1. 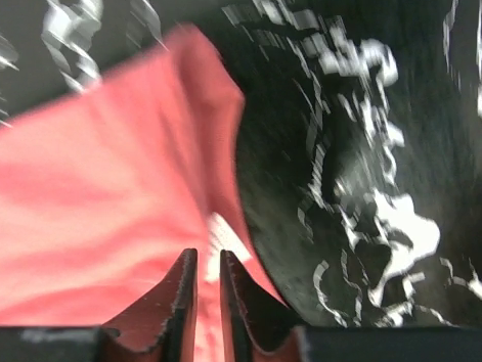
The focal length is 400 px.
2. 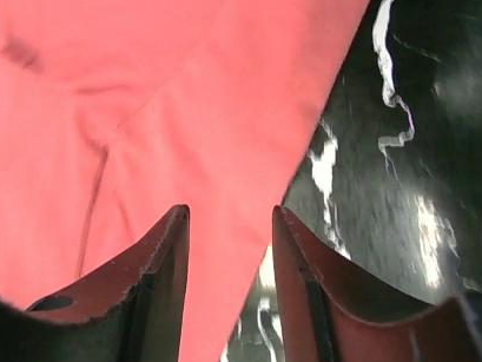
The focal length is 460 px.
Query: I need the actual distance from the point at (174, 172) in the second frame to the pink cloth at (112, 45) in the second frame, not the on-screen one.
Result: It's about 0.08 m.
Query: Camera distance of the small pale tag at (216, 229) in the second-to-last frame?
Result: About 0.20 m.
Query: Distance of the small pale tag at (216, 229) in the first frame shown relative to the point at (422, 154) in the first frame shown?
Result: About 0.10 m apart.
